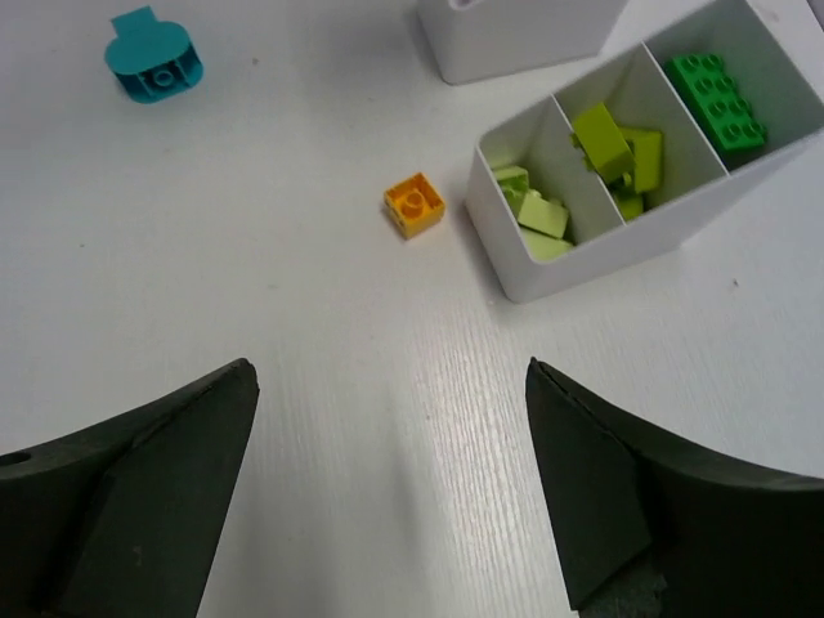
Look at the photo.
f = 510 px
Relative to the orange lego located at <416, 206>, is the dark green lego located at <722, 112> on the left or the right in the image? Right.
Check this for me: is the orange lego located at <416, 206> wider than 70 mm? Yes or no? No.
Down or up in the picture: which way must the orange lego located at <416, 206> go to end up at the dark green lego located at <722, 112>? Up.
